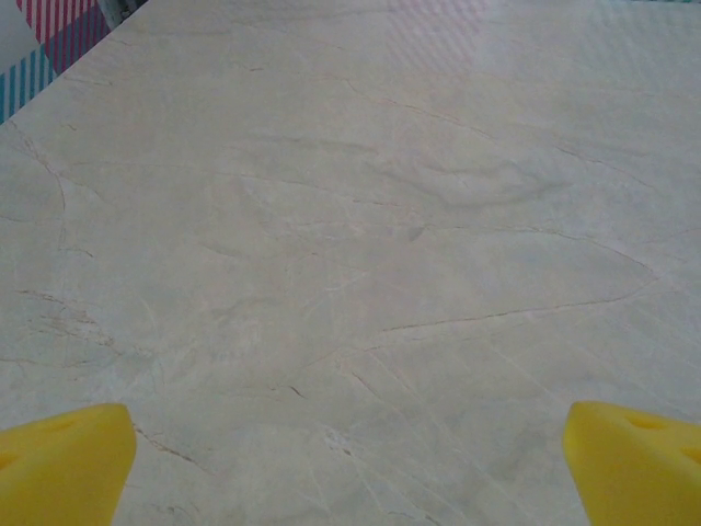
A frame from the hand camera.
For this image, is the point at (161, 269) less than 8 cm away from the camera? Write 1 for yes and 0 for no. Answer: 0
Quick one: depth of the point at (36, 65)? Tell me briefly. Answer: The camera is 34.7 cm from the point at (36, 65).
Find which of the point at (343, 323) and the point at (159, 156) lies farther from the camera. Tell me briefly. Answer: The point at (159, 156).
What's the range from the camera to the point at (462, 252)? Tell me briefly. Answer: Depth: 18.8 cm.
Judging by depth only, is the point at (528, 433) nearer to the viewer than the point at (156, 170)? Write 1 for yes and 0 for no. Answer: 1
How far would I have to move to get from the point at (159, 156) to the point at (156, 170) in a straight line? Tell me briefly. Answer: It comes to 1.2 cm.
